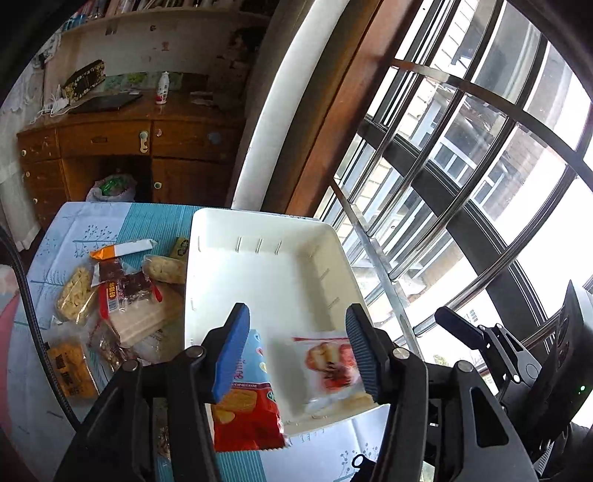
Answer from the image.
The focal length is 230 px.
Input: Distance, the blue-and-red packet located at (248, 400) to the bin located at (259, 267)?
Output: 0.238 m
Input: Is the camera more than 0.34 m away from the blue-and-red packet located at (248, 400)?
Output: No
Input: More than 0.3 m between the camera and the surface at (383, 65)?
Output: Yes
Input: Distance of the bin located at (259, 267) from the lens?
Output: 0.397 m
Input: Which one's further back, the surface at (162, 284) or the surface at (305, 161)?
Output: The surface at (305, 161)
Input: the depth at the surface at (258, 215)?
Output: 0.357 m
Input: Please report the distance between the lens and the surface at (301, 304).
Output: 0.378 m
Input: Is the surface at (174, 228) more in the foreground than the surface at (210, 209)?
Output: No
